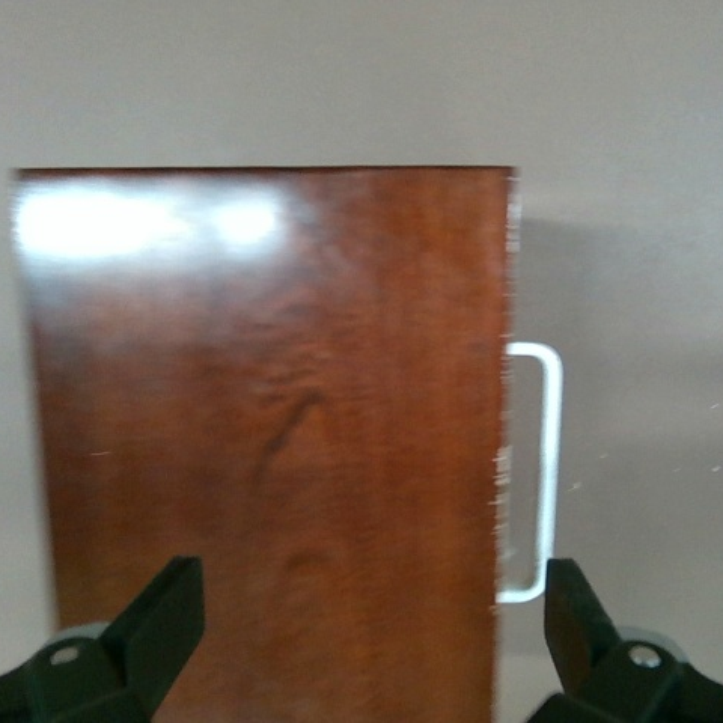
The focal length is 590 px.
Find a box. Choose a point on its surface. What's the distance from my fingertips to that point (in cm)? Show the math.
Where the fingertips would meet: pixel (373, 588), depth ≈ 16.4 cm
Box: pixel (271, 422), depth ≈ 30.6 cm
Forward = object depth - fingertip depth = 30.6 - 16.4 = 14.2 cm
Right of the fingertips ≈ -6.2 cm
Down from the fingertips ≈ -3.4 cm
Straight-line distance = √(forward² + right² + down²) = √(14.2² + (-6.2)² + (-3.4)²) = 15.9 cm
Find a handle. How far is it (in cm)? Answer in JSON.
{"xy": [549, 466], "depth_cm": 51.8}
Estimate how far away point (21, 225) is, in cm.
30.3
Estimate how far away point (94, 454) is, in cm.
31.8
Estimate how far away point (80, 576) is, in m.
0.330
